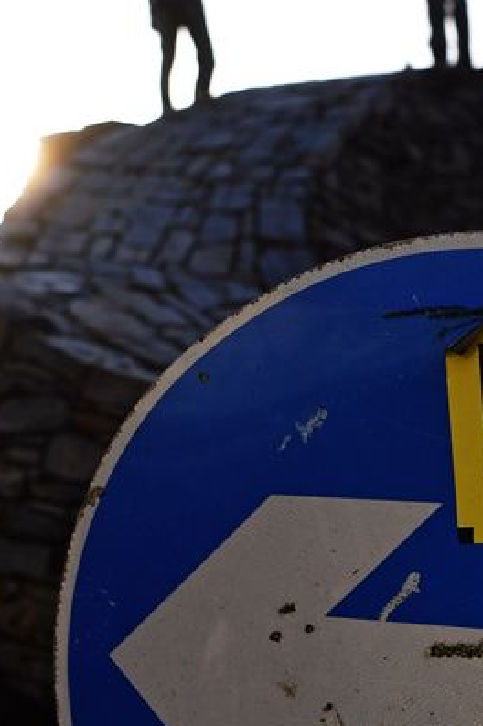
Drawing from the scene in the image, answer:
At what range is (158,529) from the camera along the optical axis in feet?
3.94

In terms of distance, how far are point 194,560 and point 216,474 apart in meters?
0.09

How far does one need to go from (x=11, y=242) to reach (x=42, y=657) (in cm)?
235

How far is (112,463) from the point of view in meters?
1.24

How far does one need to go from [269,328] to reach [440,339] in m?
0.18

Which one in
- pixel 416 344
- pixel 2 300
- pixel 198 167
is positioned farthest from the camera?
pixel 198 167

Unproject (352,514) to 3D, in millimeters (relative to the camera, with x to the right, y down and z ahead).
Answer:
(107, 147, 1112)

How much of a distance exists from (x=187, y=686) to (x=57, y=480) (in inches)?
111

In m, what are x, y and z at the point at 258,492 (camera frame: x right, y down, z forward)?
(0.02, 0.13, 1.15)

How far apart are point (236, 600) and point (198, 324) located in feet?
11.7

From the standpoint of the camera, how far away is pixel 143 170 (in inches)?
247

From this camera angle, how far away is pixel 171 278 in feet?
17.2

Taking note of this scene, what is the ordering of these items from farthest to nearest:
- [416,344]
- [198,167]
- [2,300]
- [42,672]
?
[198,167]
[2,300]
[42,672]
[416,344]

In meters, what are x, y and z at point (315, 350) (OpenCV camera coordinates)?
(0.07, -0.01, 1.15)

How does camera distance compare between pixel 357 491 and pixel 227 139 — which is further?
pixel 227 139

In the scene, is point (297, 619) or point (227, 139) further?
point (227, 139)

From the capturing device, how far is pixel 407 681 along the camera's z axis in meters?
1.09

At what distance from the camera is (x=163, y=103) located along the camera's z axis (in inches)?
299

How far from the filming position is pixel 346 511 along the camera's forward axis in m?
1.11

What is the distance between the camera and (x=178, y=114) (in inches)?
280

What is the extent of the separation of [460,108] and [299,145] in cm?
149

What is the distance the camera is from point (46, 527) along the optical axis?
3.91 metres

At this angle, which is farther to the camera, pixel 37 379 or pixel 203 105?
pixel 203 105
